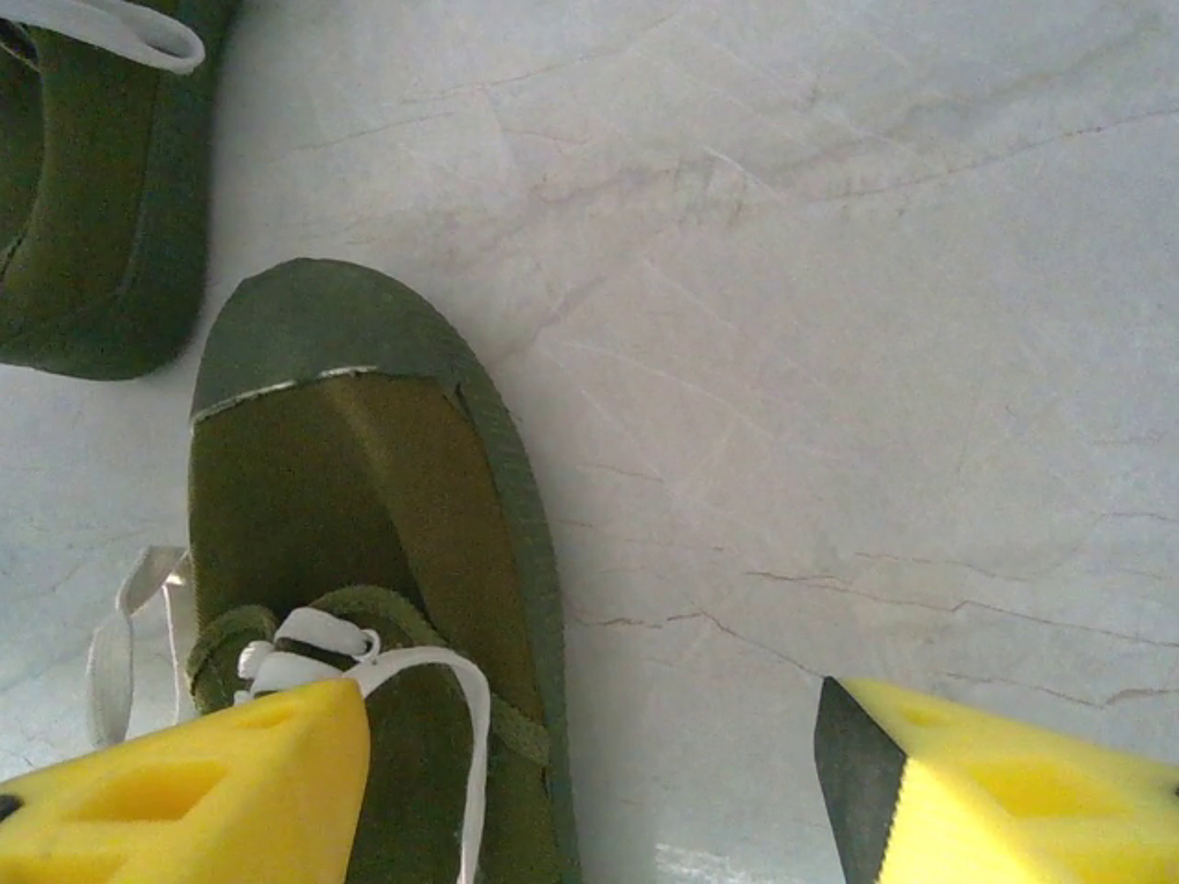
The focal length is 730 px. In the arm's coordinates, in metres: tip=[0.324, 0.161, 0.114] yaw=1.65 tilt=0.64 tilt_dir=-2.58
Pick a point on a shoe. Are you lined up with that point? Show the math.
Shoe: pixel (104, 183)
Where the gripper would land if lowered vertically: (718, 616)
Offset right in the image: about -0.172 m
Offset up in the image: about 0.126 m
Image right, in the arm's axes = (cos(yaw), sin(yaw)) = (cos(1.65), sin(1.65)) = (-0.079, 0.997)
Image up, in the arm's axes = (-sin(yaw), cos(yaw)) = (-0.997, -0.079)
Move = offset right * image right + offset up * image up = -0.172 * (-0.079, 0.997) + 0.126 * (-0.997, -0.079) = (-0.112, -0.181) m
Target = tip + move = (0.324, 0.161) + (-0.112, -0.181) = (0.212, -0.020) m
Distance to move = sqrt((-0.112)^2 + (-0.181)^2) = 0.213 m
Lined up (within 0.02 m)? 0.213 >= 0.02, so no
